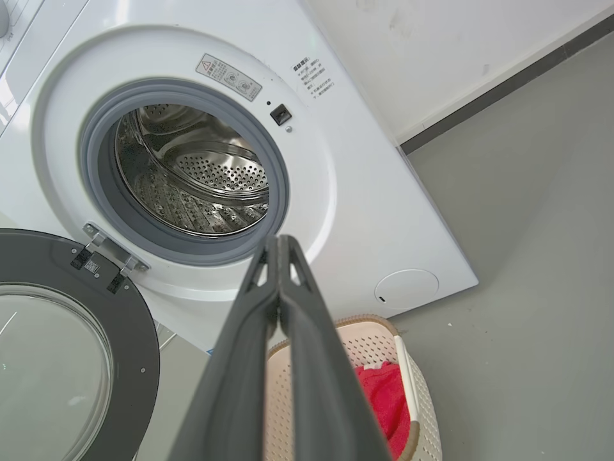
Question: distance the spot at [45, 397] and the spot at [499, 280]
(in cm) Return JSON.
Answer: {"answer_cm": 80.3}

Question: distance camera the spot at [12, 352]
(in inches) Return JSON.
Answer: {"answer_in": 16.3}

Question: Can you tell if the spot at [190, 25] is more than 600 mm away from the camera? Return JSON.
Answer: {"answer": false}

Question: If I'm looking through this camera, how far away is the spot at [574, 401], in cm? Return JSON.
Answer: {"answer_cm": 45.2}

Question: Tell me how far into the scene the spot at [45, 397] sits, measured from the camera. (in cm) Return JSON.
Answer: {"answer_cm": 43.2}

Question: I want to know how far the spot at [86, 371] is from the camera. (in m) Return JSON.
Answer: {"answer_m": 0.478}

